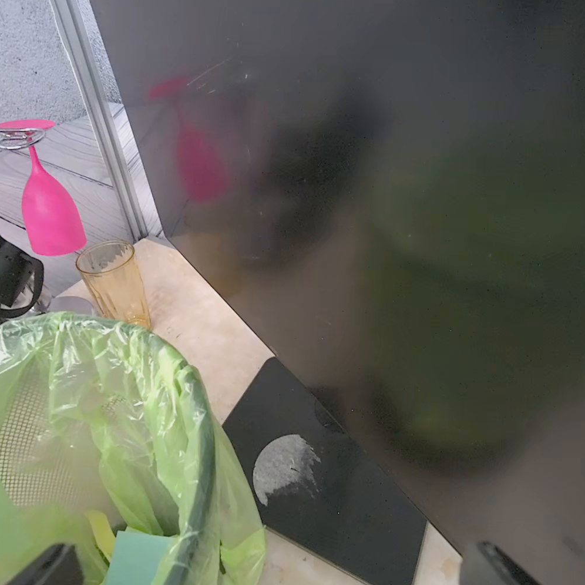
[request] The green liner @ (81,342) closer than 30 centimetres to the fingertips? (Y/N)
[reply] Y
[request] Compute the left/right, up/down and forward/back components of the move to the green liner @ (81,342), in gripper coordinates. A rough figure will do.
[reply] left by 13 centimetres, down by 4 centimetres and forward by 16 centimetres
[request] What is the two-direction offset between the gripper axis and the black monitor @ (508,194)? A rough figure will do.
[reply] right by 7 centimetres and up by 7 centimetres
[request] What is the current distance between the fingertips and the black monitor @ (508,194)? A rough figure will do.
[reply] 11 centimetres
